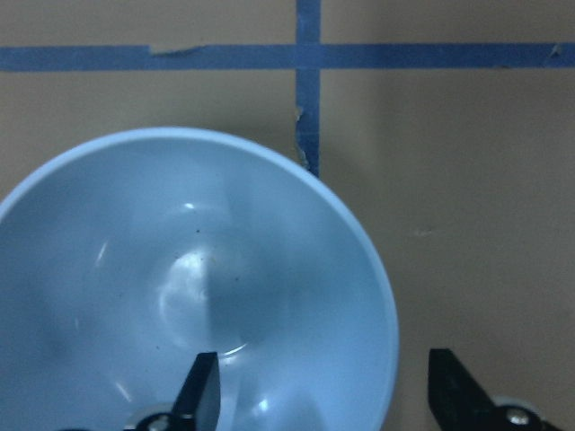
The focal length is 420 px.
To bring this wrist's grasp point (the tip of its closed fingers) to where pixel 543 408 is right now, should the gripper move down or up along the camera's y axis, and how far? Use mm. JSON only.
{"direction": "down", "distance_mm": 31}

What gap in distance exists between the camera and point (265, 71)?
167mm

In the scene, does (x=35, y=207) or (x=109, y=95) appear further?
(x=109, y=95)

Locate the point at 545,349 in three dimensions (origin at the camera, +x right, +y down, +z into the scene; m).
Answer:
(0.114, 0.061, 0.186)

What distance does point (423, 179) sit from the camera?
17.4 centimetres

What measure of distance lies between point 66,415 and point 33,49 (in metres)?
0.144

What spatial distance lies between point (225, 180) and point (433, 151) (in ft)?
0.284

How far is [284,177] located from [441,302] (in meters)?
0.092

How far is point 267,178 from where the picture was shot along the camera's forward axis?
0.491 feet

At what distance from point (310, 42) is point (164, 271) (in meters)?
0.111

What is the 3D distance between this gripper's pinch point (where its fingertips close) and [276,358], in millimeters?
23

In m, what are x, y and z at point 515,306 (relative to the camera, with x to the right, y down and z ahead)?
(0.099, 0.041, 0.183)

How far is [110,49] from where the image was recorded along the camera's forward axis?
16.6 centimetres

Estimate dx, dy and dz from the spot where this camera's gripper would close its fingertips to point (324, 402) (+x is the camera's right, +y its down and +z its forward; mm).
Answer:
(1, 12, -4)

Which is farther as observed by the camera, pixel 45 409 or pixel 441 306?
pixel 441 306

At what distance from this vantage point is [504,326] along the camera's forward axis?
0.184 m

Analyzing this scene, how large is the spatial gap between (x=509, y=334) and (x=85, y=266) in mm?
183

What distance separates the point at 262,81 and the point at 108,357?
0.426ft

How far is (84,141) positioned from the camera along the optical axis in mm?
172

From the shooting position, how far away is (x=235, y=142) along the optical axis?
0.473 feet

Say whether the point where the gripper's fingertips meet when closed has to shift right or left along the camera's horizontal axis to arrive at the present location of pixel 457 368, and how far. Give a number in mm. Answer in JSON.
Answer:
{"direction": "right", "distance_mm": 39}

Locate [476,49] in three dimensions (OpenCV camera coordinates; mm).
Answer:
(74, -66, 167)

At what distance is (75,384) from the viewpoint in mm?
162

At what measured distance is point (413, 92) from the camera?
0.554ft
